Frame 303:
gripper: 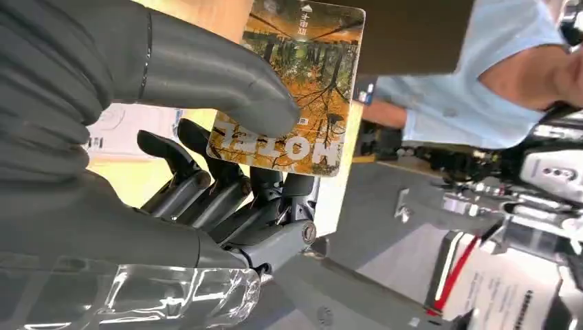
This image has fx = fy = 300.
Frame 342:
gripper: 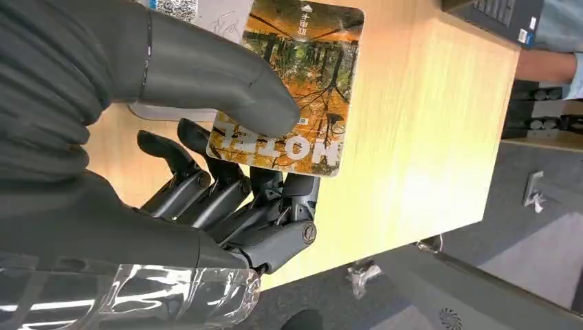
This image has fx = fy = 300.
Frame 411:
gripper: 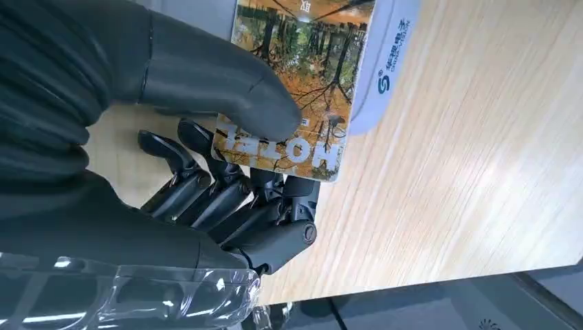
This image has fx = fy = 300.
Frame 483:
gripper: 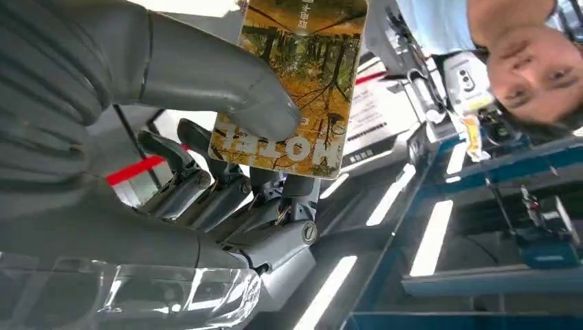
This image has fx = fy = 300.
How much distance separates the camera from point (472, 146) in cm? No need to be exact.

Point (472, 146) appears at a camera distance of 181 centimeters.

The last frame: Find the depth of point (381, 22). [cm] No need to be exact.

Point (381, 22) lies at roughly 325 centimeters from the camera.

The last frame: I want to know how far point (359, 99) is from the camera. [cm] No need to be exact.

The depth of point (359, 99) is 730 centimeters.

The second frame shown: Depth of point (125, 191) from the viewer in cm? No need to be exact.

As far as I can tell, point (125, 191) is 21 centimeters from the camera.

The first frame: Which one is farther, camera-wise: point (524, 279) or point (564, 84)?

Comparing how far point (524, 279) and point (564, 84) are from the camera, the farther is point (524, 279).

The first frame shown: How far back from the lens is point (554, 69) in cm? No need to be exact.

The camera sees point (554, 69) at a depth of 66 centimeters.

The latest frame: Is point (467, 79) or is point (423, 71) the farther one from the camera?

For point (467, 79) versus point (423, 71), the deeper object is point (423, 71).

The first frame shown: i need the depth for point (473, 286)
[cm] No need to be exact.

Seen from the camera, point (473, 286) lies at a depth of 621 centimeters.

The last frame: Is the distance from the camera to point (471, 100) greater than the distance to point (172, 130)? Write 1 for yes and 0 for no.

0

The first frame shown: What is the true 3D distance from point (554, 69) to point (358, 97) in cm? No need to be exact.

Between point (554, 69) and point (358, 97), the distance is 45 centimeters.

